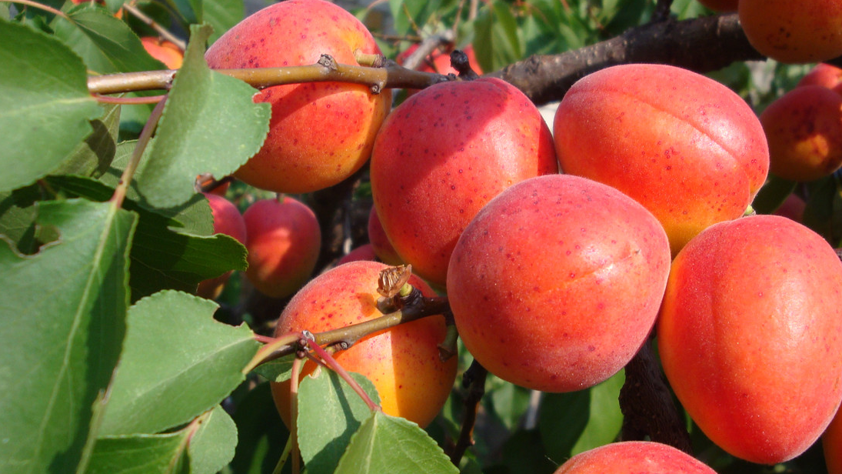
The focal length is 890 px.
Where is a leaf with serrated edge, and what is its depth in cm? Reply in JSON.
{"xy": [202, 128], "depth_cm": 17.7}
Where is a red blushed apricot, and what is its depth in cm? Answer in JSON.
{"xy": [759, 335], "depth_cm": 18.2}
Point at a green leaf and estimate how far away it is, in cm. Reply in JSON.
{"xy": [168, 242], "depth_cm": 19.8}
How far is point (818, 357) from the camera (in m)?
0.184
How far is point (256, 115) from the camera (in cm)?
18.3
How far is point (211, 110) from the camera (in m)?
0.180
